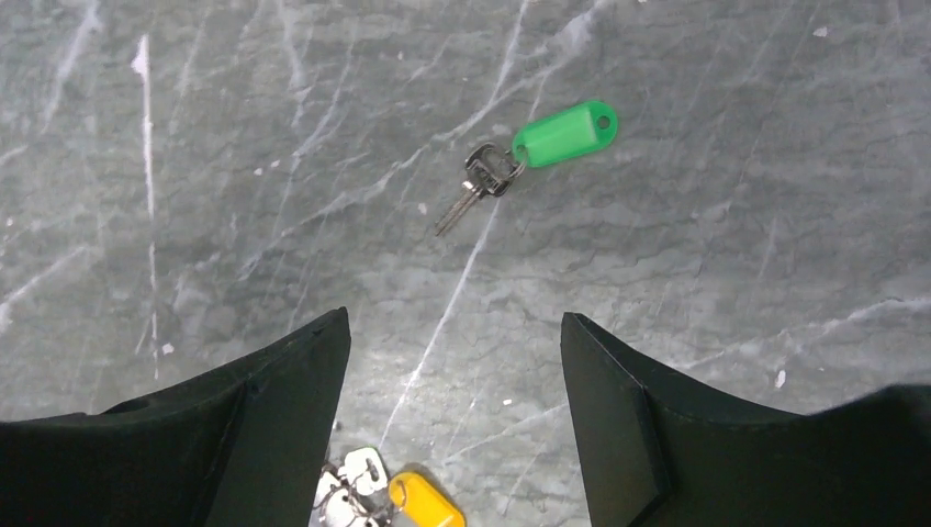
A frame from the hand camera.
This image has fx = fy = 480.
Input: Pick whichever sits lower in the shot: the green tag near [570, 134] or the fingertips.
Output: The fingertips.
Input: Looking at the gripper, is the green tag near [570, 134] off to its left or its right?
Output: right
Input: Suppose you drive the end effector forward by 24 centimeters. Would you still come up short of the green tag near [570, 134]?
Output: No.
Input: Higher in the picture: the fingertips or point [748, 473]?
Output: The fingertips.
